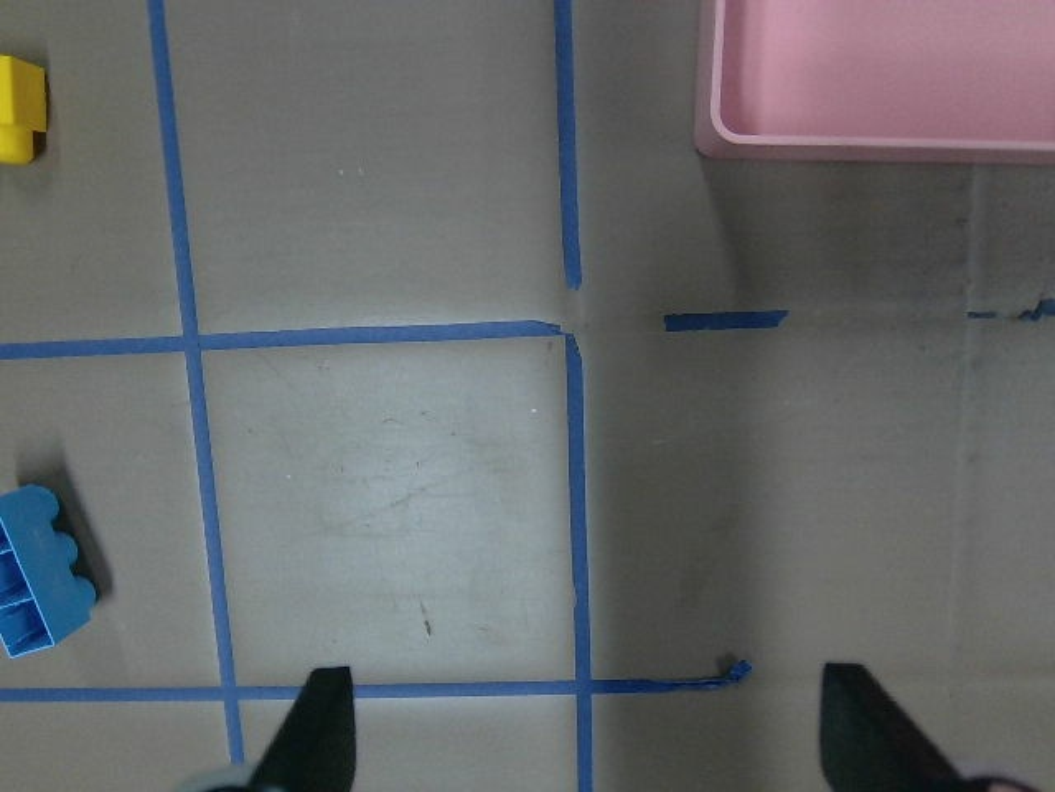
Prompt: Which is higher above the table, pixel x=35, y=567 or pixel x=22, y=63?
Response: pixel x=35, y=567

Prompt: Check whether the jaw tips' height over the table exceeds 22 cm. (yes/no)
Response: Yes

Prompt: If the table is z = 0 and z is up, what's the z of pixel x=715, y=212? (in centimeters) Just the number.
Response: 0.0

